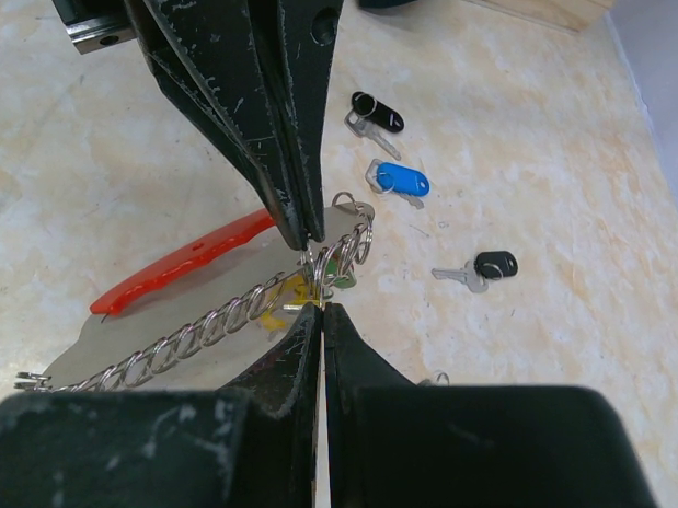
How far is the point at (404, 22) located from the blue key located at (402, 181)?
a. 17.0 cm b. 5.7 cm c. 29.3 cm d. 9.9 cm
-> a
how far apart the point at (487, 187) and the point at (426, 300)
a. 26.8 cm b. 13.2 cm
-> b
Of the point at (641, 145) and the point at (456, 184), which has the smaller depth?
a. the point at (456, 184) b. the point at (641, 145)
-> a
What's the camera depth reading for the blue key located at (402, 181)?
a. 60.4 cm b. 32.3 cm
-> b
In this picture, how far from the camera is the point at (620, 402)?
a. 37.5 cm b. 17.6 cm
-> a
